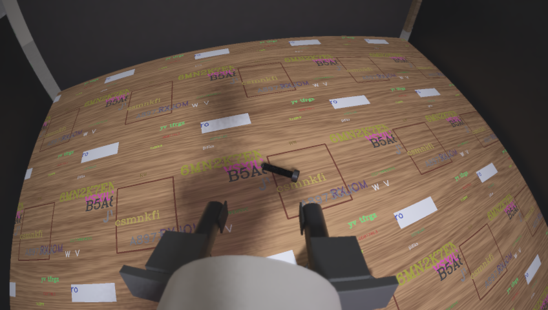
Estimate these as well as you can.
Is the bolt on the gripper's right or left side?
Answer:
right
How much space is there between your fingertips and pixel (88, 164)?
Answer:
30.5 centimeters
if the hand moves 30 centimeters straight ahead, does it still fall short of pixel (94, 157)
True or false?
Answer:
false
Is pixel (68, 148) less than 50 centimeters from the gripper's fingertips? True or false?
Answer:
true
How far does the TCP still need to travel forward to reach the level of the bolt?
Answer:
12.4 centimeters
